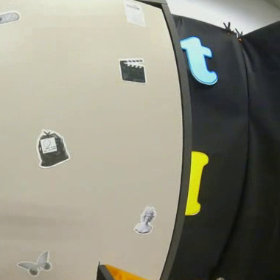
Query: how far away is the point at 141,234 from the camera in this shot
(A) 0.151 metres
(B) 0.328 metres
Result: (B)
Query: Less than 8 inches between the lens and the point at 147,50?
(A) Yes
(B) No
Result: (B)
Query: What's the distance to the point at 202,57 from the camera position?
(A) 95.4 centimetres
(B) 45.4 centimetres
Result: (A)
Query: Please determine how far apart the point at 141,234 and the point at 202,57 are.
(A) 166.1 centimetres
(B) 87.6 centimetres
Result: (B)
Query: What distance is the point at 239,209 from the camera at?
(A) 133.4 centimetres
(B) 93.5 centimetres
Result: (B)
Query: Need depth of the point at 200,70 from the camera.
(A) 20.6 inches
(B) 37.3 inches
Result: (B)
